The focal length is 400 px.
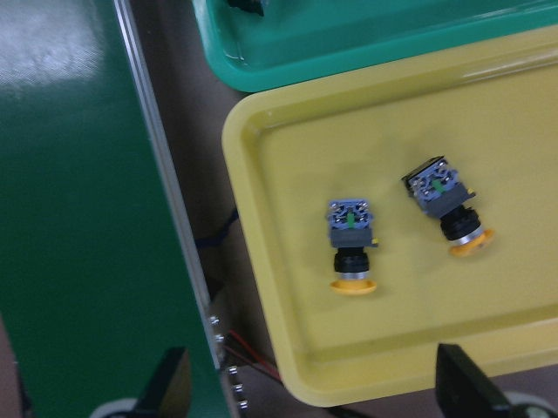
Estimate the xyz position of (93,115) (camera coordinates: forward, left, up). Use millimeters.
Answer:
(297, 141, 67)

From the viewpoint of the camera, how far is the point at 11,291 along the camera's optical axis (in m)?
0.320

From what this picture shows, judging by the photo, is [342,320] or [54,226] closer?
[54,226]

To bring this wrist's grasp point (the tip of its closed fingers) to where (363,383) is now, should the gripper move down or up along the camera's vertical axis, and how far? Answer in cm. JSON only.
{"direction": "down", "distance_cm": 8.1}

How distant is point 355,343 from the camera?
36.0 cm

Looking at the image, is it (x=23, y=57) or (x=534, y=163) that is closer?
(x=23, y=57)

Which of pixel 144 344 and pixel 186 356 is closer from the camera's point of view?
pixel 186 356

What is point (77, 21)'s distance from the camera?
0.290 meters

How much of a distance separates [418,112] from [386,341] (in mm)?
201

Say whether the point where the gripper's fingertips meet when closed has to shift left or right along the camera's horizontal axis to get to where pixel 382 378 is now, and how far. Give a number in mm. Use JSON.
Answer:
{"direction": "right", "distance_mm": 68}

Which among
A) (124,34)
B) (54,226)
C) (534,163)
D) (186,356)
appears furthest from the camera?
(534,163)

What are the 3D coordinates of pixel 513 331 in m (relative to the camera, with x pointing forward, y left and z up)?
(0.340, -0.195, -0.106)

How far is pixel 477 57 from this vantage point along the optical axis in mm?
302

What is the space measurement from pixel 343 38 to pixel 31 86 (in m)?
0.242

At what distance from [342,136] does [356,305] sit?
0.151m

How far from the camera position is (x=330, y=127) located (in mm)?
345

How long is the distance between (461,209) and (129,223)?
25.8cm

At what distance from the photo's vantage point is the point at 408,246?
35.0 cm

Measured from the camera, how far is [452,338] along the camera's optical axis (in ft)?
1.145

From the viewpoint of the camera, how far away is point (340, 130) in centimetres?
34.5

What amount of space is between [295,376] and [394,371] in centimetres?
8.2

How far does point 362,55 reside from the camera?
0.303 m

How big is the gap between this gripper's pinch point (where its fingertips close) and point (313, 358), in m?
0.207

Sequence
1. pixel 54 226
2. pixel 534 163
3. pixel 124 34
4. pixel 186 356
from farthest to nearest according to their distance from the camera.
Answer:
pixel 534 163 → pixel 54 226 → pixel 124 34 → pixel 186 356

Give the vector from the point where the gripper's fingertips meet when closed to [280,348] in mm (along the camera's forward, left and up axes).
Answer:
(158, 14, -52)

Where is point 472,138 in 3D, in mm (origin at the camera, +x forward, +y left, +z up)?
(339, -158, 57)

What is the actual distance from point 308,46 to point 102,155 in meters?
0.183
